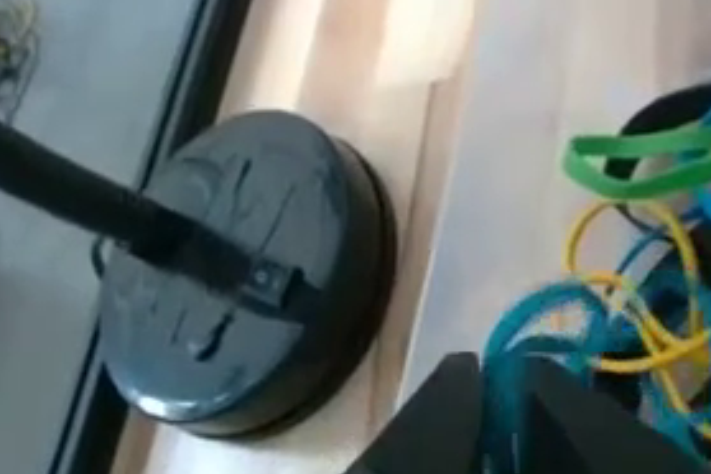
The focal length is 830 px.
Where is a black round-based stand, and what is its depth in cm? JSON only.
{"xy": [228, 368], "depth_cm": 28.2}
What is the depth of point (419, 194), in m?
0.304
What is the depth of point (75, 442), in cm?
33.6
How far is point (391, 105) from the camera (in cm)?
33.0
